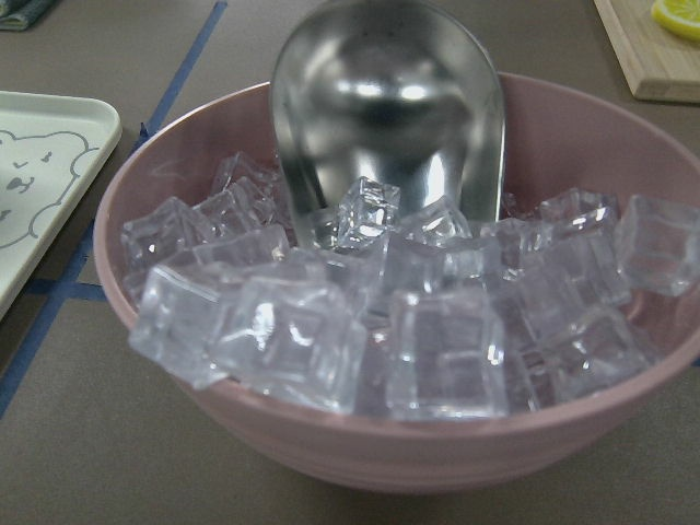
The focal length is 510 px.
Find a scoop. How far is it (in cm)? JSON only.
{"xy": [387, 95], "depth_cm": 21.4}
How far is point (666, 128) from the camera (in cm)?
35.3
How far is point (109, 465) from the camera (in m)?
0.213
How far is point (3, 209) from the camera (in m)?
0.300
